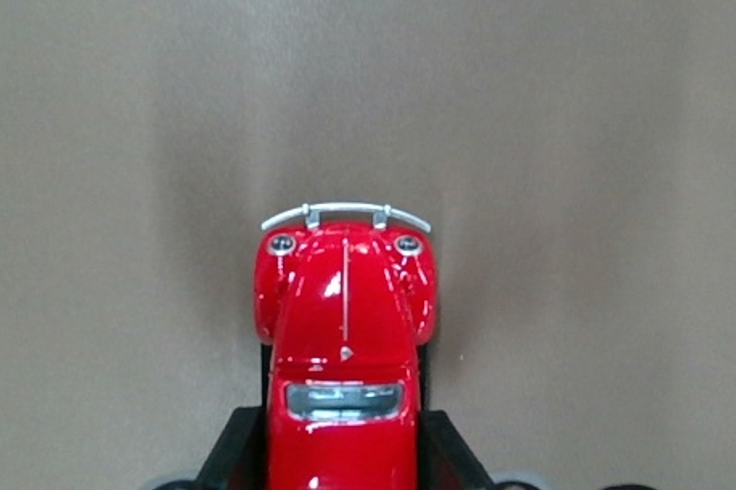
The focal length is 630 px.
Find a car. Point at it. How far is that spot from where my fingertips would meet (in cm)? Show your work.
Where the fingertips would meet: pixel (345, 440), depth ~ 16.4 cm
Car: pixel (344, 285), depth ~ 13.7 cm
Ahead = object depth - fingertip depth = 13.7 - 16.4 = -2.7 cm
Right of the fingertips ~ 0.2 cm
Down from the fingertips ~ -4.5 cm
Straight-line distance = sqrt(ahead**2 + right**2 + down**2) = sqrt((-2.7)**2 + 0.2**2 + (-4.5)**2) = 5.3 cm
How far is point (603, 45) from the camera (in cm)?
16.4
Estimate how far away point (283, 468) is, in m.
0.132
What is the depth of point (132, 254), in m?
0.165
